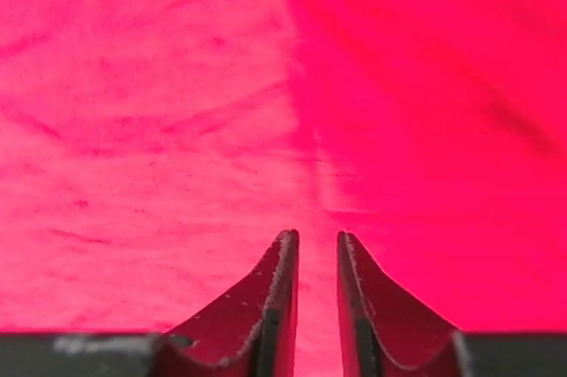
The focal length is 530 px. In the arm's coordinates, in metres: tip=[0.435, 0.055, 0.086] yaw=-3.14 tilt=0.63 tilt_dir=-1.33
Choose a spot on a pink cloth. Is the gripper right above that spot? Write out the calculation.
Pink cloth: at (468, 58)
Where the gripper would land: (347, 180)
Gap right in the picture: about 0.045 m
Gap up in the picture: about 0.049 m
Picture right, in the arm's axes = (cos(yaw), sin(yaw)) = (cos(-3.14), sin(-3.14)) = (-1.000, -0.002)
Picture up, in the arm's axes = (-sin(yaw), cos(yaw)) = (0.002, -1.000)
Move = gap right * picture right + gap up * picture up = 0.045 * (-1.000, -0.002) + 0.049 * (0.002, -1.000) = (-0.045, -0.049) m
Goal = tip + move = (0.435, 0.055) + (-0.045, -0.049) = (0.390, 0.006) m
Length of the move = sqrt((-0.045)^2 + (-0.049)^2) = 0.067 m
Lined up (within 0.02 m)? 0.067 >= 0.02, so no
